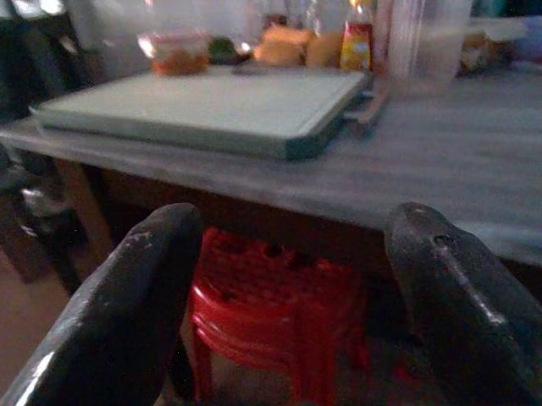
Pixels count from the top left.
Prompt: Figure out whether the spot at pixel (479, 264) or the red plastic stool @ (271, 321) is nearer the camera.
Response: spot at pixel (479, 264)

